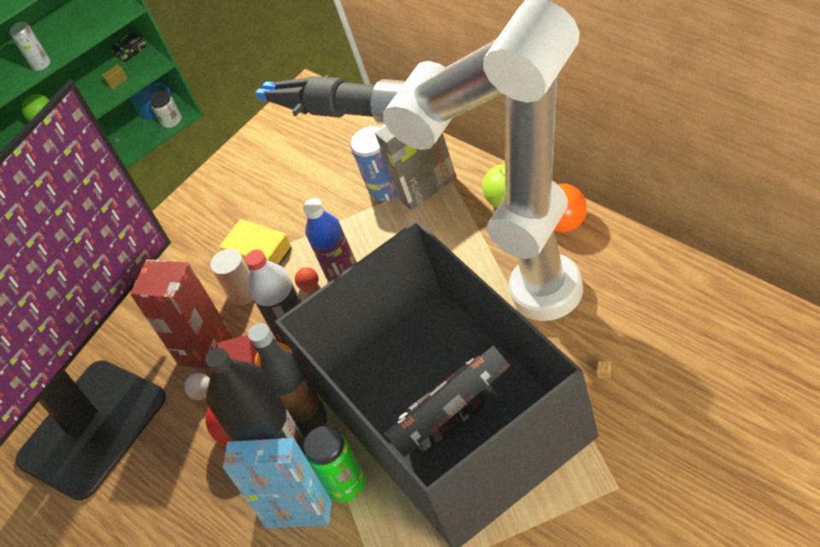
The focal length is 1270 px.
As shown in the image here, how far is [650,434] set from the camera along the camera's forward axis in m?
1.769

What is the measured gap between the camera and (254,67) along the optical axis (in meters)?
3.858

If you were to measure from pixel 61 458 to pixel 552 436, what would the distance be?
79.0 centimetres

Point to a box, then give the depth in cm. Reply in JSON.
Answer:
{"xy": [278, 482], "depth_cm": 171.3}

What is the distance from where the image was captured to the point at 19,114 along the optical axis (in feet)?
11.945

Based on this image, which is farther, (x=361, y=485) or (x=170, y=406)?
(x=170, y=406)

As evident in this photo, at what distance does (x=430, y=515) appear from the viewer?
1.707 meters

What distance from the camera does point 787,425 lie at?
1.727 m

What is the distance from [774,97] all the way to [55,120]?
1.006 meters

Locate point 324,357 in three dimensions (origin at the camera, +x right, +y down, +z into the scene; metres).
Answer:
(-0.131, 0.129, 1.939)

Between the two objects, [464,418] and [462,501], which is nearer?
[462,501]

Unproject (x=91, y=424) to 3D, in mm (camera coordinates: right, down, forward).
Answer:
(-504, 239, 2009)

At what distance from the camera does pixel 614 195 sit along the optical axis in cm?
227.4

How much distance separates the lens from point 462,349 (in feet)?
6.335

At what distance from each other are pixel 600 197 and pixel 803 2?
74.5 centimetres

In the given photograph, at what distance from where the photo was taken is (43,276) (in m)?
1.826

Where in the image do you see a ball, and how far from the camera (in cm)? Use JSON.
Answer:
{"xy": [196, 386], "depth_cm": 196.8}

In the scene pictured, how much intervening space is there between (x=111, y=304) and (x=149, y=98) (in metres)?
1.910

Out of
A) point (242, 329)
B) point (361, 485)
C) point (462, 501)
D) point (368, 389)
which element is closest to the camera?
point (462, 501)
